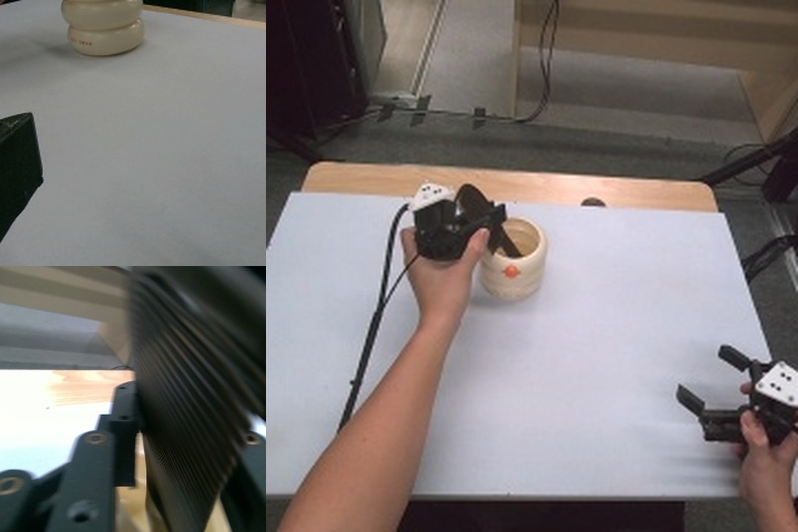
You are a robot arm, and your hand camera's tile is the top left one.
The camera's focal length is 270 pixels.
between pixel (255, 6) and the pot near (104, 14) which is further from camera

pixel (255, 6)

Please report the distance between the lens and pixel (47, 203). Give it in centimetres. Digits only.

17.3

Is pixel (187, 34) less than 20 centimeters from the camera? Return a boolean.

False

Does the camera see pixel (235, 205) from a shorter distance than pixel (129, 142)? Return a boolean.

True

